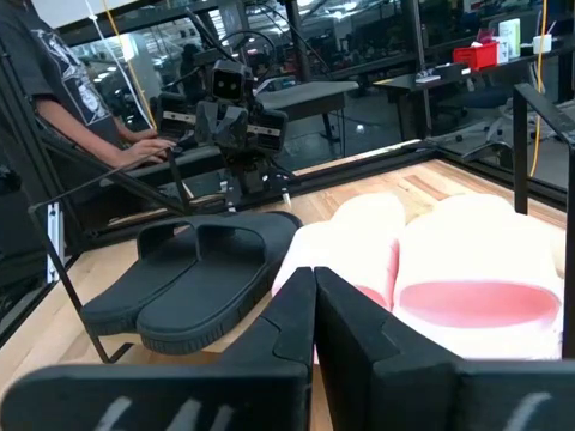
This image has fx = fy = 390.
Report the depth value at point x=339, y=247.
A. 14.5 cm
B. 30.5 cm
B. 30.5 cm

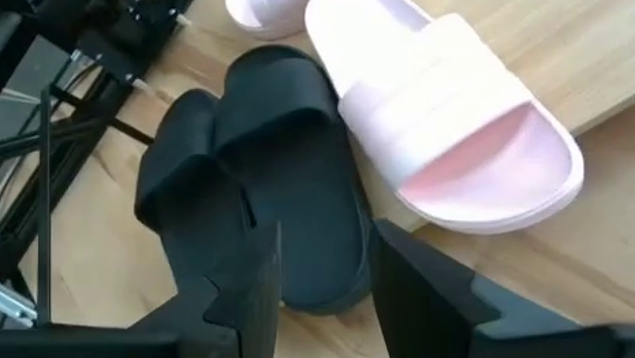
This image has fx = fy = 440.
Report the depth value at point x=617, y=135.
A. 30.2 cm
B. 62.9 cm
A. 30.2 cm

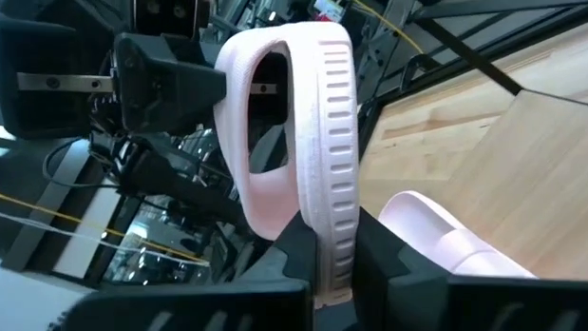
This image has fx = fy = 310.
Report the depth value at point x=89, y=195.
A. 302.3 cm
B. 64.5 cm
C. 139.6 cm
A. 302.3 cm

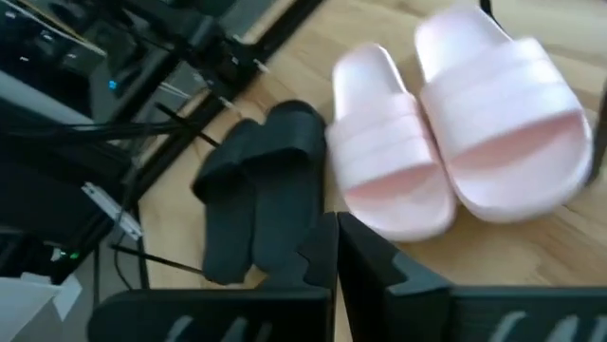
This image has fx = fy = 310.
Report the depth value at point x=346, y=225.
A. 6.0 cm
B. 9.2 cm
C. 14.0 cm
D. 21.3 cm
B. 9.2 cm

